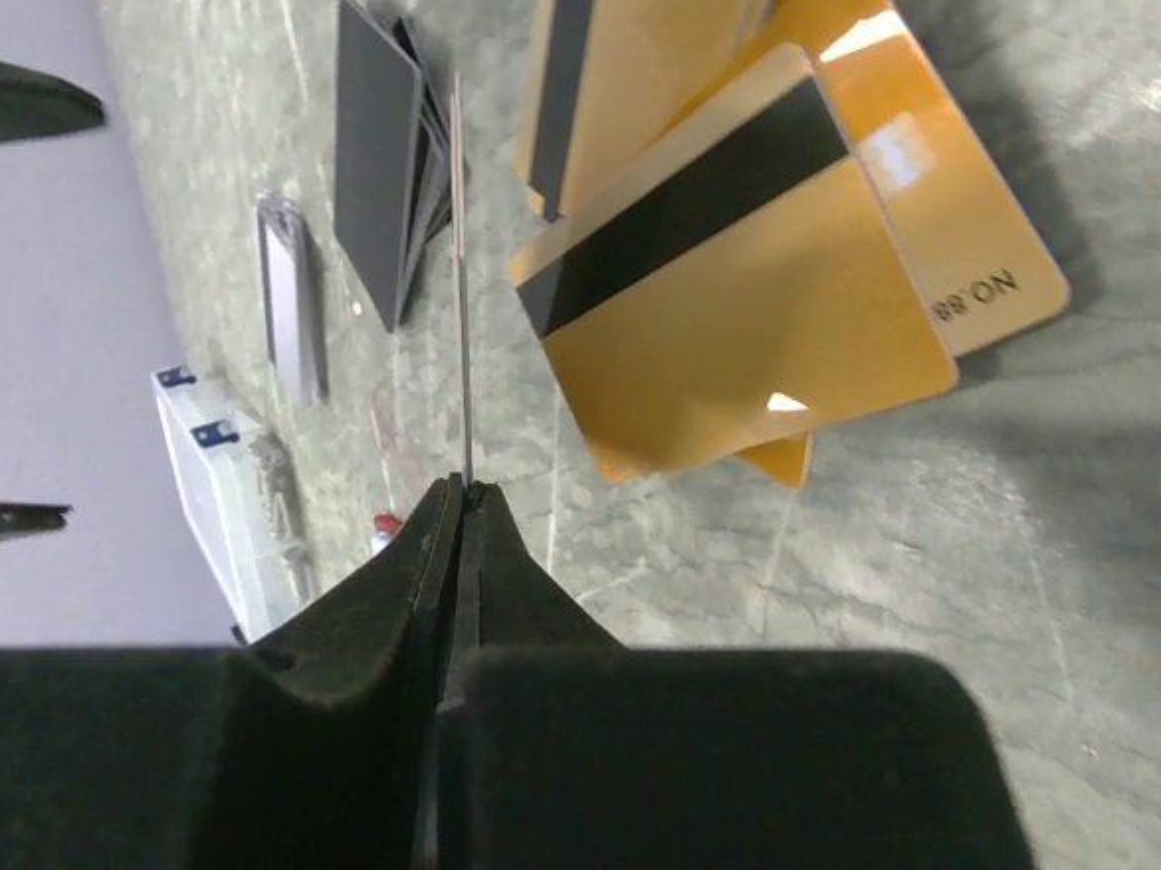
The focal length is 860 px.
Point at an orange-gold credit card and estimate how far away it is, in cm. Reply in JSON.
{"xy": [981, 264], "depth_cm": 11.0}
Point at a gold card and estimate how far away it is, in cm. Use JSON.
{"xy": [720, 296], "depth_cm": 14.3}
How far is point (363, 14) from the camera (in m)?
0.249
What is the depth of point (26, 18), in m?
0.739
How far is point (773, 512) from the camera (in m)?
0.164
